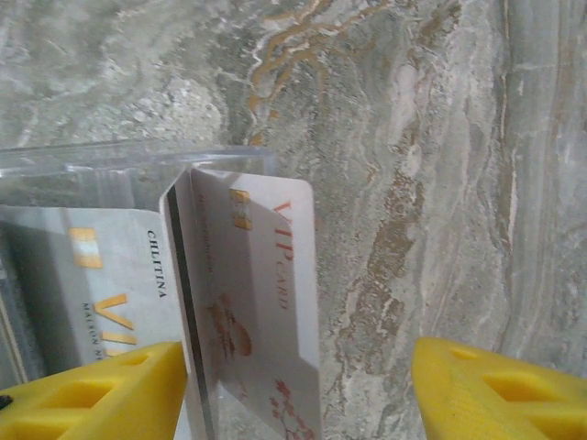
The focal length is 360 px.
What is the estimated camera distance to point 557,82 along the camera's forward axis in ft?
0.728

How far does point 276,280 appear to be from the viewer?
0.091 m

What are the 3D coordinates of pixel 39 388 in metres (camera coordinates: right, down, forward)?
(-0.049, 0.032, 0.068)

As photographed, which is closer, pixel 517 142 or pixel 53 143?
pixel 53 143

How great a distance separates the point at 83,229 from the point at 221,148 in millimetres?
66

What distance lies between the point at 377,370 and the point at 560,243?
17.3 cm

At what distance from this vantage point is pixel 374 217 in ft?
0.620

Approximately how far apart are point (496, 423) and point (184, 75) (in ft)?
0.459

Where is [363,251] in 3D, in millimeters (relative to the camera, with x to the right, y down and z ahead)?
(37, 17, 191)

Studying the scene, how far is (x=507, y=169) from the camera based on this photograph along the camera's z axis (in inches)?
8.75

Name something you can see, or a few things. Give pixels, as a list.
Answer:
- clear tray [111,169]
- pale credit card [258,303]

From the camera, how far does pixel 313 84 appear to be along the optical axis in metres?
0.158

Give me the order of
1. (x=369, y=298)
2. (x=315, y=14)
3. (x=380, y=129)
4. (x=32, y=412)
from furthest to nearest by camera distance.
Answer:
(x=369, y=298) → (x=380, y=129) → (x=315, y=14) → (x=32, y=412)

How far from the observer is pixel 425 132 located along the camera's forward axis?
0.189 m

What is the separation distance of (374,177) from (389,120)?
1.14 inches

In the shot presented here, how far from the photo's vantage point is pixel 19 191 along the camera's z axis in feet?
0.388

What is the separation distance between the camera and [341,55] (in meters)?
0.160

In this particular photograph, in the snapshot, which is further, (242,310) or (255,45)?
(255,45)
